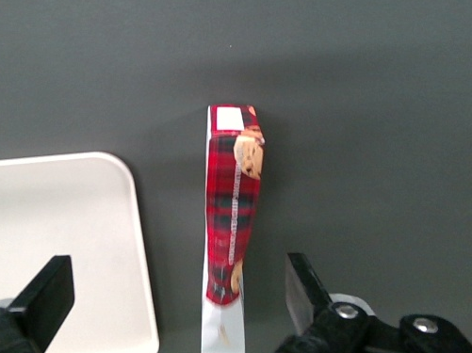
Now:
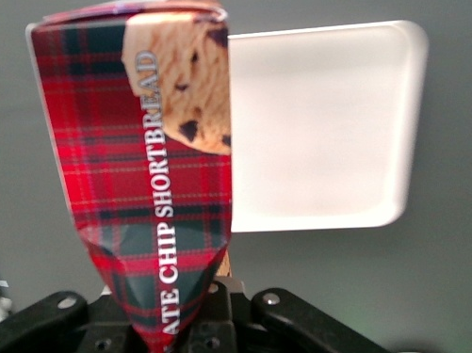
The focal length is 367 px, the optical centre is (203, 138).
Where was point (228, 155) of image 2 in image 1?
moved
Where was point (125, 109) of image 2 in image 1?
moved
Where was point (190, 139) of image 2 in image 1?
moved
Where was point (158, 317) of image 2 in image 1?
moved
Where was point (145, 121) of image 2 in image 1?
moved
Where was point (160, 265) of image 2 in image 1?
moved
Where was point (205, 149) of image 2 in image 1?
moved
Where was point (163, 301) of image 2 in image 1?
moved
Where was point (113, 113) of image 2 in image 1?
moved
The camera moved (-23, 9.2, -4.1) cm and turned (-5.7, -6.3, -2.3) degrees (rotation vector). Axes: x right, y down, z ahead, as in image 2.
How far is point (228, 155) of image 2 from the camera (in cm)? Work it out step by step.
In image 1: it moved, so can't triangulate
Estimated depth ≈ 8.0 cm
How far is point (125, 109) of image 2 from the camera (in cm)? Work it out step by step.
In image 1: it moved, so can't triangulate
Estimated depth ≈ 7.6 cm
